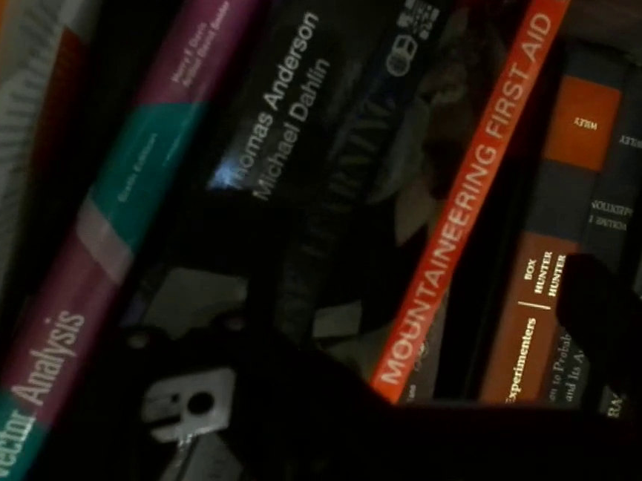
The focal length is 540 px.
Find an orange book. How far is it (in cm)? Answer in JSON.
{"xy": [479, 177], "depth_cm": 15.9}
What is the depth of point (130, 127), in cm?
17.0
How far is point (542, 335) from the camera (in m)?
0.238
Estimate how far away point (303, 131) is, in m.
0.174
